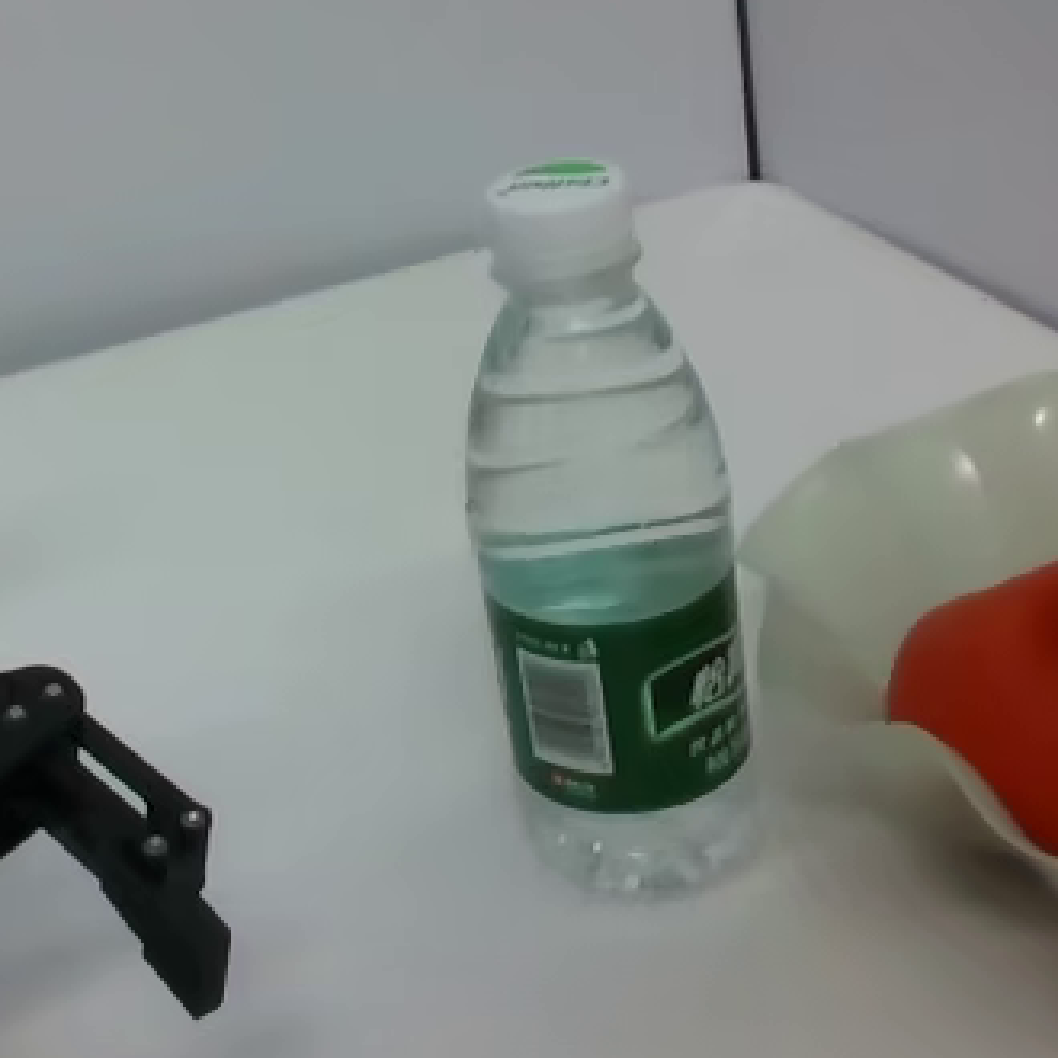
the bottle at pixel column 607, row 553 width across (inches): 2.3
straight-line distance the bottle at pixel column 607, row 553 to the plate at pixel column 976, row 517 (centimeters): 16.8
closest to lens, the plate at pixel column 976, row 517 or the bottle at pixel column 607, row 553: bottle
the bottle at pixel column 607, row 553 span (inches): 7.1
